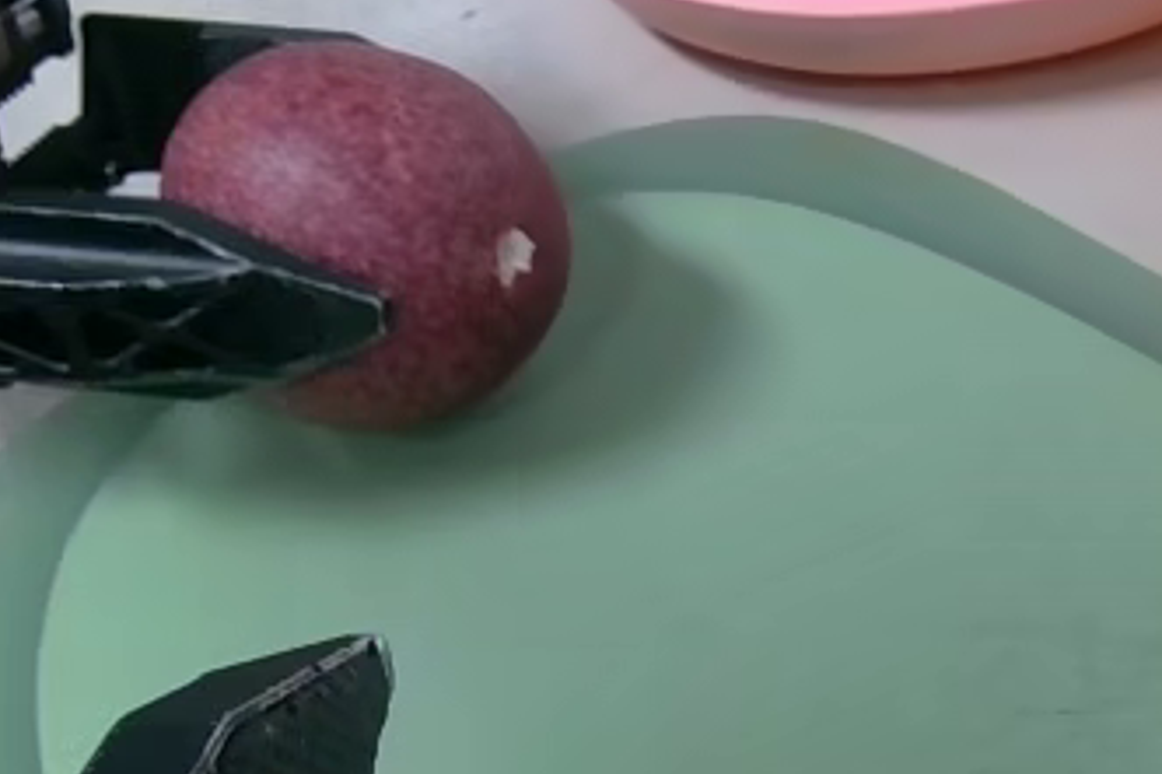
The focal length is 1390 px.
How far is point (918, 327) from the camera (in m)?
0.24
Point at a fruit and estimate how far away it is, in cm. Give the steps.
Position in the image: (358, 155)
Opposite edges: (282, 45), (474, 399)
Span in the image = √((474 - 282)² + (399 - 45)²) = 403 px
Actual span ≈ 6.4 cm
Distance from the camera = focal length × actual span / span in the image = 1390 × 6.4 / 403 = 22.1 cm
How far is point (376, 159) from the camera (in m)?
0.21
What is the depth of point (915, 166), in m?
0.27
